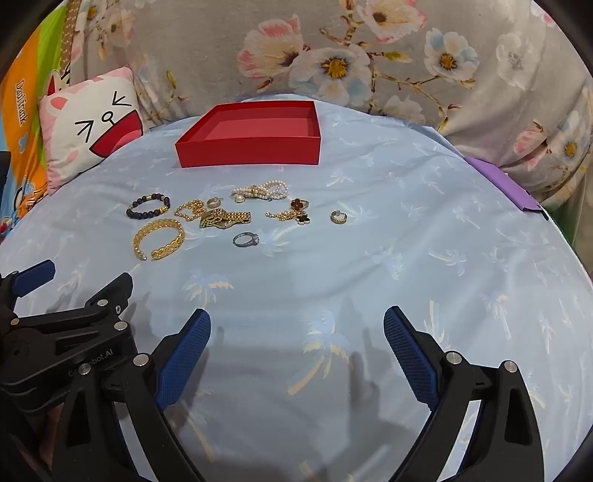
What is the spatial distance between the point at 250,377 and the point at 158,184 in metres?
0.319

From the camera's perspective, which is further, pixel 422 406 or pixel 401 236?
pixel 401 236

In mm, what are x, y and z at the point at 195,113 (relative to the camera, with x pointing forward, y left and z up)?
(569, 316, 420)

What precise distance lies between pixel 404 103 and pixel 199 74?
58.6cm

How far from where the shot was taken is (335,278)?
182mm

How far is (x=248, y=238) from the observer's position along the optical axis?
214 millimetres

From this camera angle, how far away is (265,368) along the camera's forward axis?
12.7 centimetres

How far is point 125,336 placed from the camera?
0.254 ft

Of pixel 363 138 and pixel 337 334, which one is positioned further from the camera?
pixel 363 138

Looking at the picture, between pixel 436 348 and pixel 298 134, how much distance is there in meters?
0.456

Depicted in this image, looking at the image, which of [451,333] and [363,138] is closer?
[451,333]

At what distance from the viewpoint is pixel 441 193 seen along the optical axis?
0.315 meters

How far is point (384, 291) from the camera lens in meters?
0.172

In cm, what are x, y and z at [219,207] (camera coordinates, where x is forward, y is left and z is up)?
(25.4, 9.2, 4.9)

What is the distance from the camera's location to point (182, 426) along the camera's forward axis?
92 millimetres

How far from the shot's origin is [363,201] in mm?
275

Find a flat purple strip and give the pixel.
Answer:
(508, 185)

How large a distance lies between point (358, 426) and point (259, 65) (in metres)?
0.702
